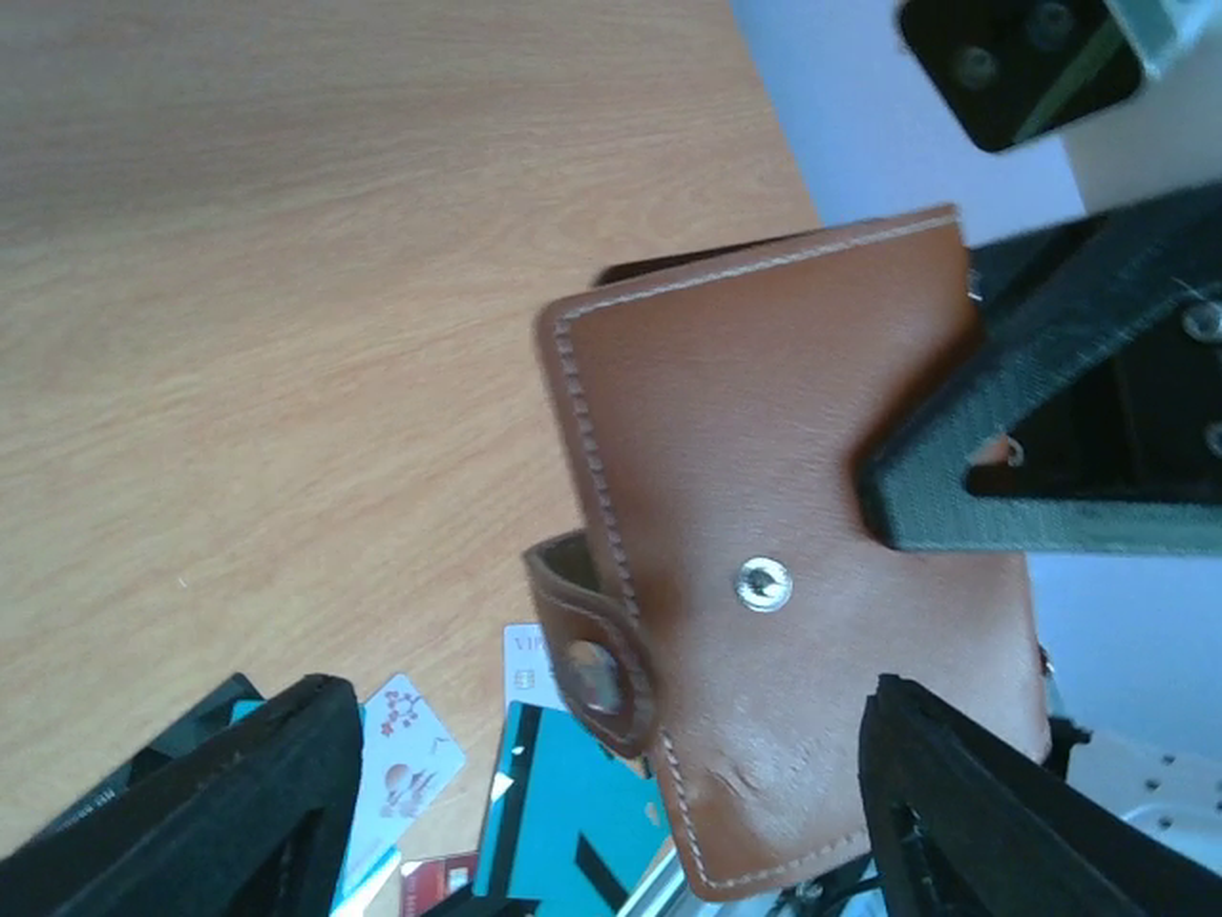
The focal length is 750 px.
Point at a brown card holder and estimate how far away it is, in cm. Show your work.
Location: (728, 386)
Edges: (717, 259), (835, 866)
Apparent size = √((835 − 717)² + (866 − 259)²) = 618 px
Physical size ≈ 10.4 cm
Depth = focal length × physical size / apparent size = 750 × 10.4 / 618 = 12.6 cm
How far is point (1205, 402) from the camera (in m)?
0.128
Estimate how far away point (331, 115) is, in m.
0.369
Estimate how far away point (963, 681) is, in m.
0.133
